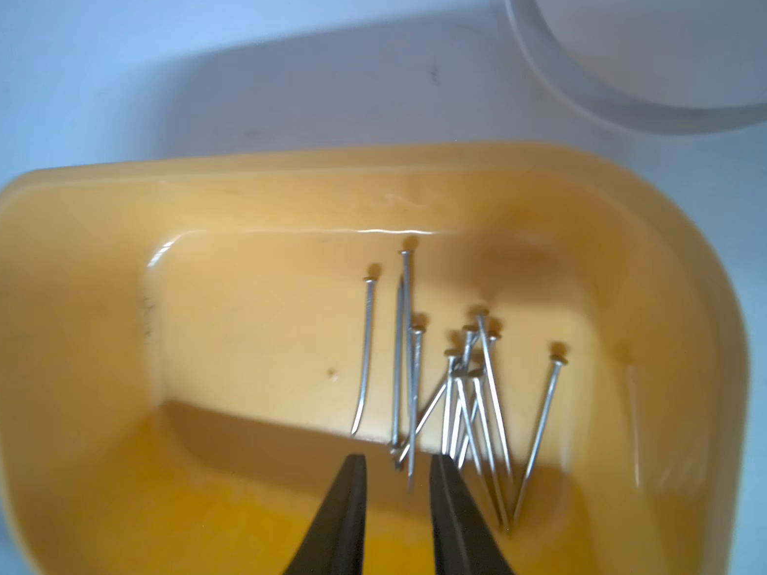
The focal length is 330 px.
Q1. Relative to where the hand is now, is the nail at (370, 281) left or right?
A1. left

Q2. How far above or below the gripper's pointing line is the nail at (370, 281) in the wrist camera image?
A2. up: 2.3 centimeters

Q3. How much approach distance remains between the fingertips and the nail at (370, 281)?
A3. 6.9 centimeters

